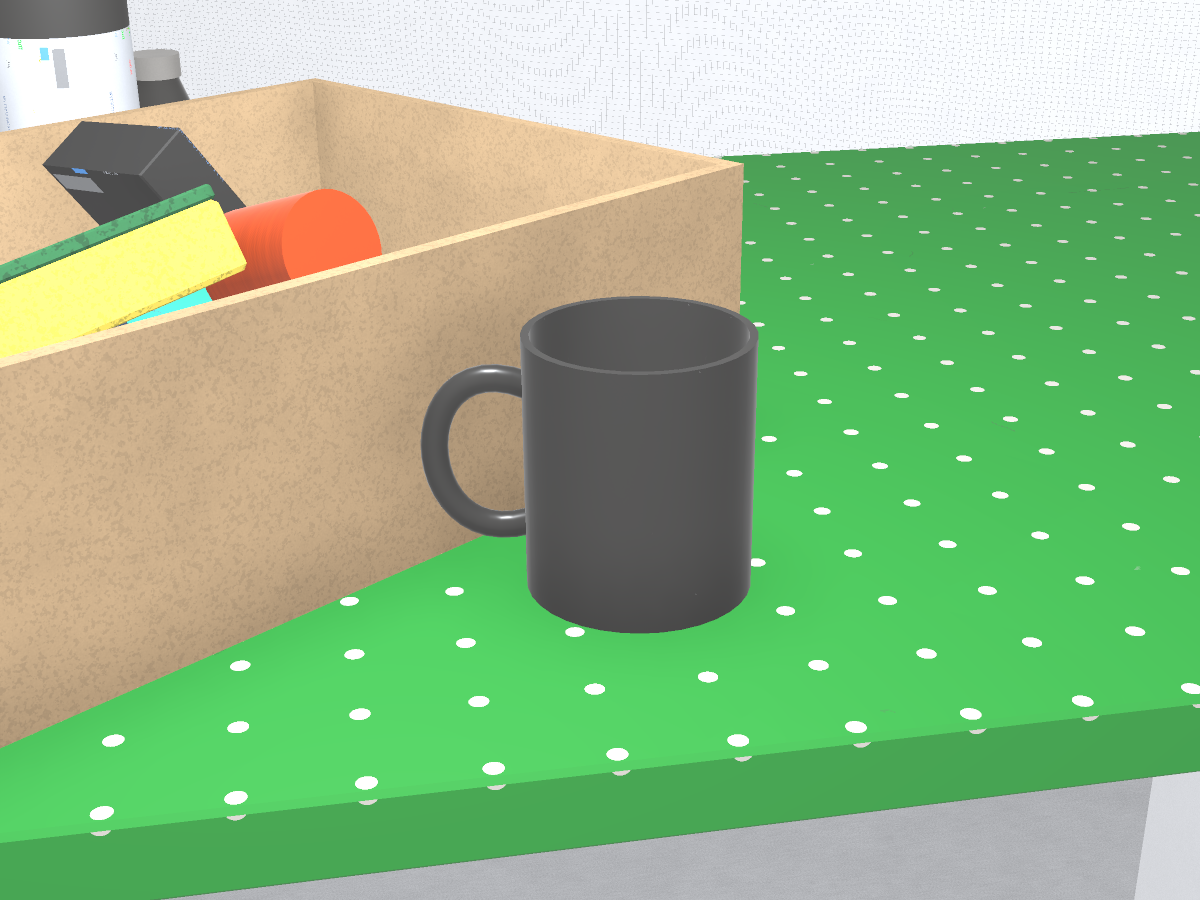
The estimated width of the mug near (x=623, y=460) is 11.8cm.
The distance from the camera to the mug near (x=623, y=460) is 53.4cm.
